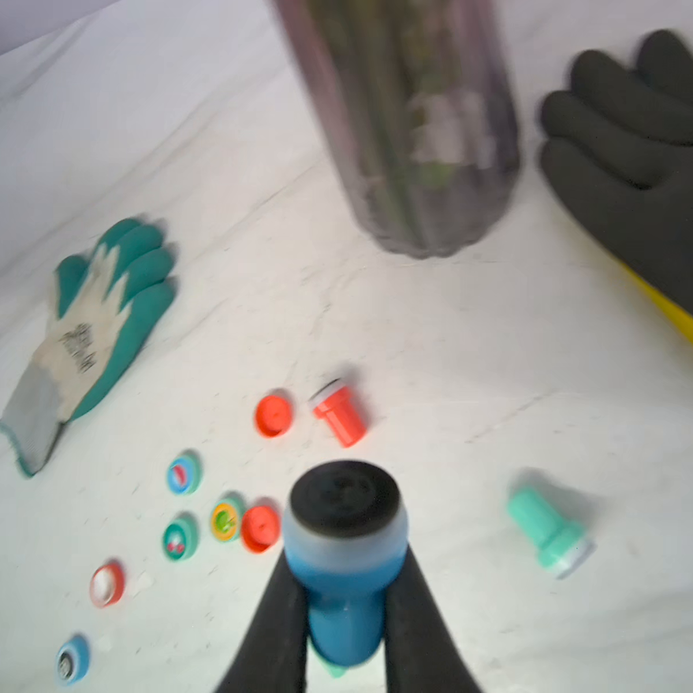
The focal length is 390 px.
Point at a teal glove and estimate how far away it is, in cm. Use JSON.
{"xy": [112, 294], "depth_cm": 31.8}
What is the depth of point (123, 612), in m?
0.286
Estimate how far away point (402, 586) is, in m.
0.075
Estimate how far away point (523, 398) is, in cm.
21.3
